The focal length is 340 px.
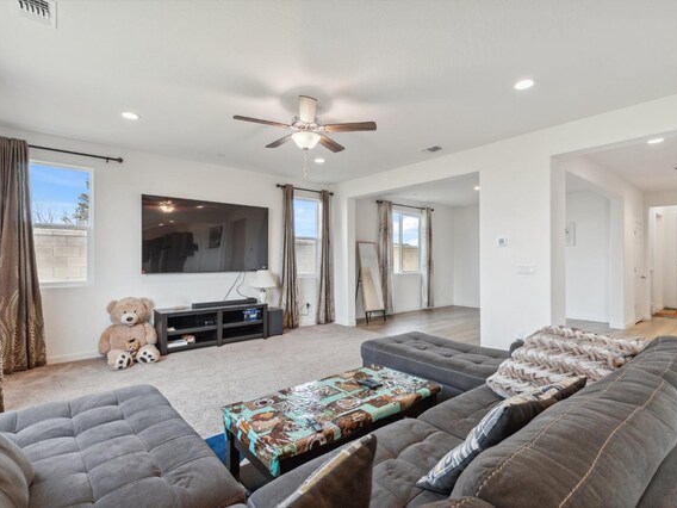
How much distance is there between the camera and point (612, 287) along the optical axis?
5787mm

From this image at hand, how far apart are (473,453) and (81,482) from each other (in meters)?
1.29

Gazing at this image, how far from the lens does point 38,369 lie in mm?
3735

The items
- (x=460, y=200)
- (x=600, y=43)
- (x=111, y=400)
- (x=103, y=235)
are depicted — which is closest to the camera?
(x=111, y=400)

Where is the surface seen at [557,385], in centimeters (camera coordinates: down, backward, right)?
(49, -125, 81)

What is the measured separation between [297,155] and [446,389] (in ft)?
11.4

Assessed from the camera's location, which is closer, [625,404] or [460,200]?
[625,404]

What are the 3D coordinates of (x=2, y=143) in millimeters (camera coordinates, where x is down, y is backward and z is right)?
(-1166, -3600, -3548)

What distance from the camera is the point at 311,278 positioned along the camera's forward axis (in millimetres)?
6264

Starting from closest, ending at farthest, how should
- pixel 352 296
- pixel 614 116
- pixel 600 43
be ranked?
pixel 600 43
pixel 614 116
pixel 352 296

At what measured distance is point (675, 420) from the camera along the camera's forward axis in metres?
0.91

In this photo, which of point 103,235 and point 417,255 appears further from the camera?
point 417,255

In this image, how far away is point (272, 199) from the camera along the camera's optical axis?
18.8ft

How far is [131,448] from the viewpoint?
1.36 metres

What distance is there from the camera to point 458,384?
88.9 inches

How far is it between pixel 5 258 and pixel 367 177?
4.79 m

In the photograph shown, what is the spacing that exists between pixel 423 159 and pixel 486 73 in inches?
88.1

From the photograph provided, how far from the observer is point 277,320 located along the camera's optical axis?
5.32 metres

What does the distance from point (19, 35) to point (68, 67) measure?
1.19ft

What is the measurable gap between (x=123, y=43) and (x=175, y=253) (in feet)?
9.70

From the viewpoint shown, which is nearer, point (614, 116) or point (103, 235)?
point (614, 116)

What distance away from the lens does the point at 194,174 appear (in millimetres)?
5000

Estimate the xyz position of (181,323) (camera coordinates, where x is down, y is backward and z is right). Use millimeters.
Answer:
(956, -4653, -2146)
